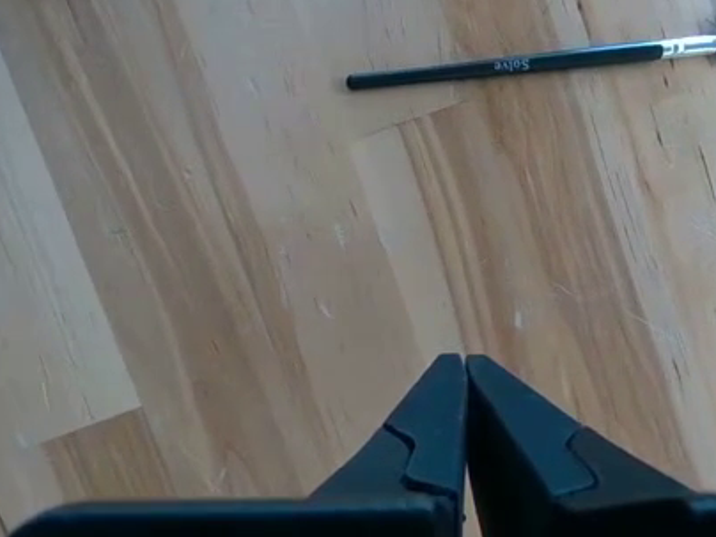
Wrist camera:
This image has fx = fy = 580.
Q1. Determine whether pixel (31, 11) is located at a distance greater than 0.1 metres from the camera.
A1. yep

